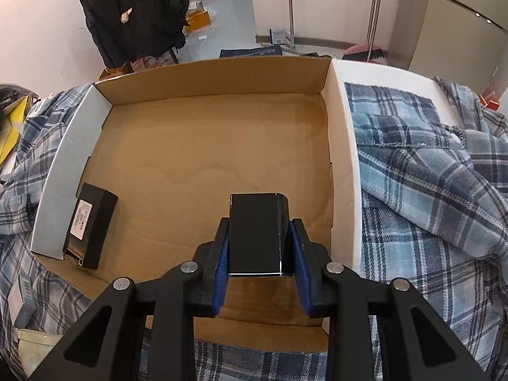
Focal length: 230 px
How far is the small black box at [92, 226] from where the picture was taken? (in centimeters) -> That's 13.6 cm.
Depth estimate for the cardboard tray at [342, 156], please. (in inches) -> It's roughly 5.0 in from the lens.
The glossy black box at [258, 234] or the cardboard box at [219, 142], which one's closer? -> It looks like the glossy black box is nearer.
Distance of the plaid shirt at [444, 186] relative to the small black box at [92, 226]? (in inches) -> 10.2 in or so.
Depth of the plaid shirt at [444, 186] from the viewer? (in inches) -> Its depth is about 4.6 in.
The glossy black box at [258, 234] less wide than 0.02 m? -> no
